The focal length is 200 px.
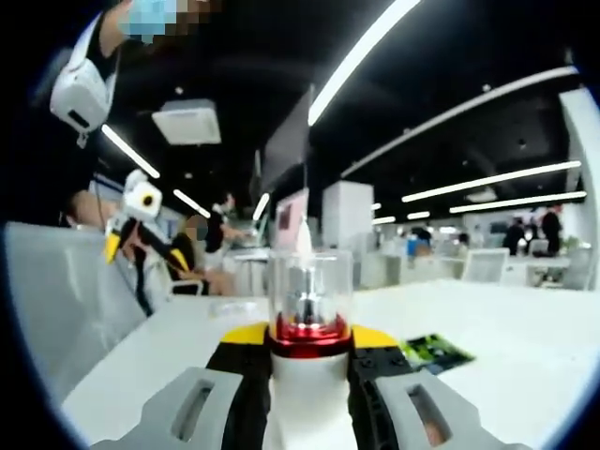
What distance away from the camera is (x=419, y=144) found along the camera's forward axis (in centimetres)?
303.5

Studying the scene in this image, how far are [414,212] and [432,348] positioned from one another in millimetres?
5249

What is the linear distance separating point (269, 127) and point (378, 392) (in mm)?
3434

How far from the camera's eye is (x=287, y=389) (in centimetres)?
7.9

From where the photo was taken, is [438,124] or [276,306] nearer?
[276,306]

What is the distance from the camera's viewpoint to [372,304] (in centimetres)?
52.9

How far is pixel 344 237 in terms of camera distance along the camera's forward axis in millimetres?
4503

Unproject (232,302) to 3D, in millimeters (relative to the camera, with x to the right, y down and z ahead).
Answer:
(-224, 190, 501)

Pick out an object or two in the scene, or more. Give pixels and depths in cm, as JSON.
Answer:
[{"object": "green sachet", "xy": [436, 352], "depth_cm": 22.0}]

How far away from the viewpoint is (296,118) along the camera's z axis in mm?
722

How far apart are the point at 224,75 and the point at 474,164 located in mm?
4799

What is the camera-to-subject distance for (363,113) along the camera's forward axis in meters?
2.579

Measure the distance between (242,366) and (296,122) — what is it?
82.6cm

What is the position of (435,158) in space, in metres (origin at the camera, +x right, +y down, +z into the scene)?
(2.537, -1.554, 3.320)

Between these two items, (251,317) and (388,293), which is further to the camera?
(388,293)

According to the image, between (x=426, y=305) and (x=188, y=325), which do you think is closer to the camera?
(x=188, y=325)

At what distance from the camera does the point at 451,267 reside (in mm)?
1969

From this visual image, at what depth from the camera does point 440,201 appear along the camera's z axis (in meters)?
4.196
